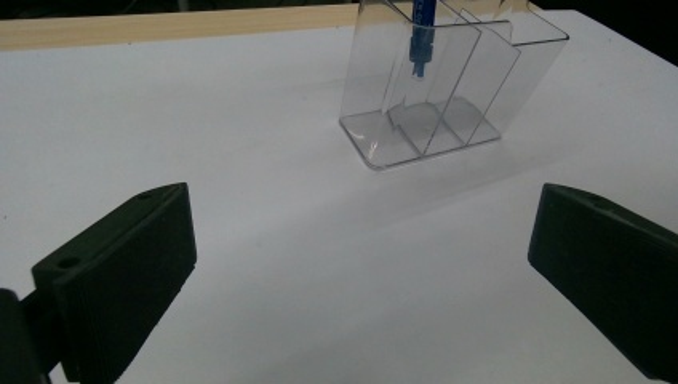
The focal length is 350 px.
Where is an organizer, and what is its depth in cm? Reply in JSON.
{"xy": [419, 114], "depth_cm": 21.4}
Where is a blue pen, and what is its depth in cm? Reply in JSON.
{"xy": [424, 45], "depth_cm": 17.3}
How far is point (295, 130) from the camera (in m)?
0.26
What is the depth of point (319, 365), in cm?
15.8
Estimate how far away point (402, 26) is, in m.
0.17
